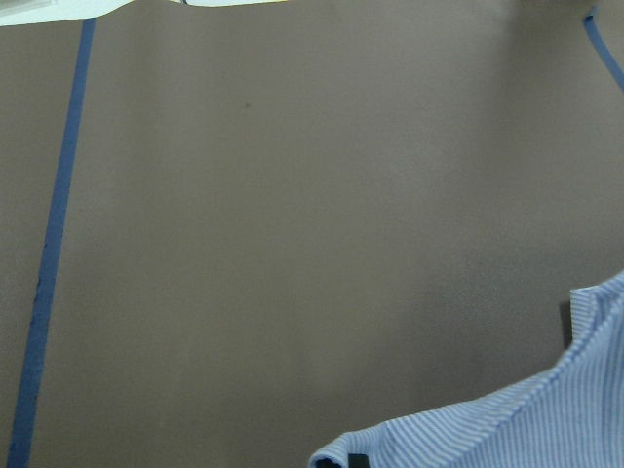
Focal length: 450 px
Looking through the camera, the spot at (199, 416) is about 8.6 in away.
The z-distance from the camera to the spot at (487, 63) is 13.5 in.
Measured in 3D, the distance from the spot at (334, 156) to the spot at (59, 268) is 7.0 in.
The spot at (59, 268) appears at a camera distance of 10.1 in.
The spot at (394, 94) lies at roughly 12.8 in from the camera.
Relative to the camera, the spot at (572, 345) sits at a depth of 8.7 in.
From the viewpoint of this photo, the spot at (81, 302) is 9.7 in away.
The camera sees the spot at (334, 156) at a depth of 11.7 in.
